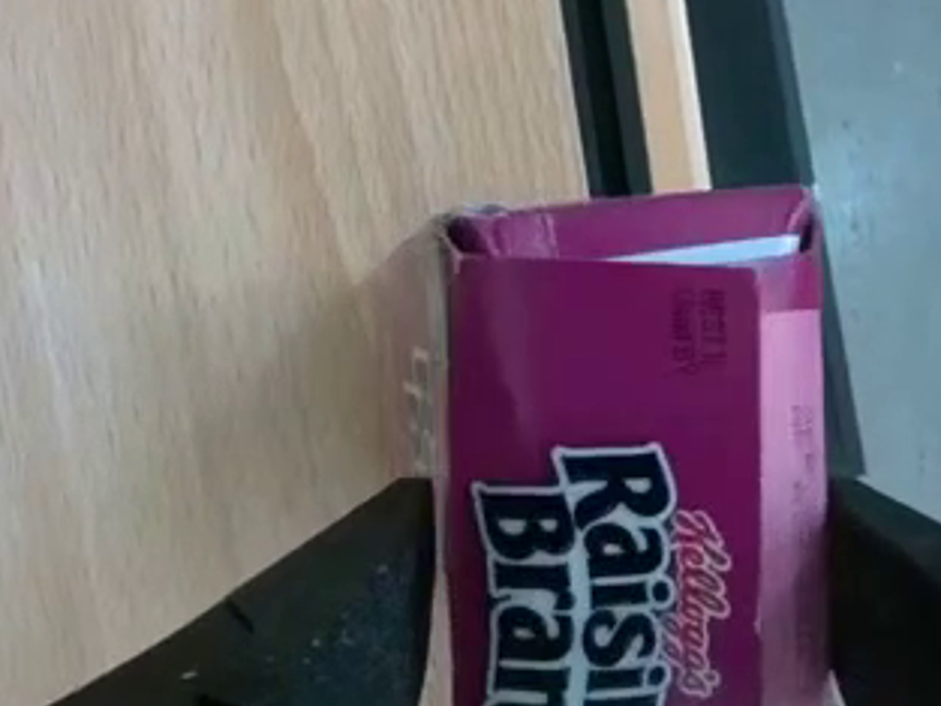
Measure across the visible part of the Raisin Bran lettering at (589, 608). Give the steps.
Real size ≈ 1.7 cm
Edge pixels: (491, 611), (671, 606)
Size in pixels = √((671 − 491)² + (611 − 606)²) = 180 px
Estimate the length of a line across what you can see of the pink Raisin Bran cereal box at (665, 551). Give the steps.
Real size ≈ 3.7 cm
Edge pixels: (442, 559), (823, 546)
Size in pixels = √((823 − 442)² + (559 − 546)²) = 381 px
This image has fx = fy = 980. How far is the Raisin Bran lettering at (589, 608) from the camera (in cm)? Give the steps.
Depth = focal length × real size ÷ size in pixels = 980 × 1.7 ÷ 180 = 9.3 cm
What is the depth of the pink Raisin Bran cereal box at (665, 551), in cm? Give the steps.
Depth = focal length × real size ÷ size in pixels = 980 × 3.7 ÷ 381 = 9.5 cm
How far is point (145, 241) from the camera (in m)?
0.196
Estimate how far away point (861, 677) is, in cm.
9.3
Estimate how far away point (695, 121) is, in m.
0.257
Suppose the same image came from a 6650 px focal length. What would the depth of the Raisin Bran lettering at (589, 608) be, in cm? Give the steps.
Depth = focal length × real size ÷ size in pixels = 6650 × 1.7 ÷ 180 = 62.8 cm
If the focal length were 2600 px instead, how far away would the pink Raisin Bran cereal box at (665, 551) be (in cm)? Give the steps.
Depth = focal length × real size ÷ size in pixels = 2600 × 3.7 ÷ 381 = 25.2 cm
